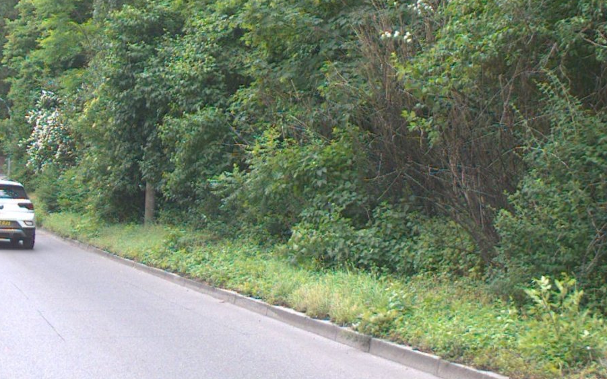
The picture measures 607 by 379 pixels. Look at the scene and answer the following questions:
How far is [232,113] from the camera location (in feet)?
78.7

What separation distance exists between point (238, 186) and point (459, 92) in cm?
596

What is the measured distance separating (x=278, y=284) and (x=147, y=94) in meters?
11.3

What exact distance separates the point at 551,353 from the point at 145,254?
13918 mm

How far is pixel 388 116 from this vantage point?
606 inches

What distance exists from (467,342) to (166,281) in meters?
9.87

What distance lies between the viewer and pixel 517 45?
40.0 feet

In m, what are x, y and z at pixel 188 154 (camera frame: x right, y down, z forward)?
(-2.22, -0.65, 21.08)

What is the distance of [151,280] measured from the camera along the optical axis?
60.1 feet

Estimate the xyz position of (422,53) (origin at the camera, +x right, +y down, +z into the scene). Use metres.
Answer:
(1.60, -1.76, 14.88)

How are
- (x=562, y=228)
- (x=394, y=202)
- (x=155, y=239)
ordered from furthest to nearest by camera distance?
(x=155, y=239) → (x=394, y=202) → (x=562, y=228)

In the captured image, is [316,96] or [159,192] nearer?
[316,96]

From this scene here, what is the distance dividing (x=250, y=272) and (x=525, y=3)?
5.47 metres

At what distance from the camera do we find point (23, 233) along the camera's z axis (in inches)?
966

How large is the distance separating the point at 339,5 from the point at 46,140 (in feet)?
74.9

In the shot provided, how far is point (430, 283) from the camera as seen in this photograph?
45.6 feet

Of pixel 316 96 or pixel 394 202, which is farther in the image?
pixel 316 96

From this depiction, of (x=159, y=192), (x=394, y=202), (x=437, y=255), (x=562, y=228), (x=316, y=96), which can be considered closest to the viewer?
(x=562, y=228)

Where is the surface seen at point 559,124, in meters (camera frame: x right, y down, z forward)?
(2.63, -0.64, 11.44)

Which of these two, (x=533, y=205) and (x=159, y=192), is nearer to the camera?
(x=533, y=205)

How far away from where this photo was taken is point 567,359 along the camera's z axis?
8.25 meters

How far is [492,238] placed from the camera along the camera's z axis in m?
12.3

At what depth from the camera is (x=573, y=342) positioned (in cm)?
839
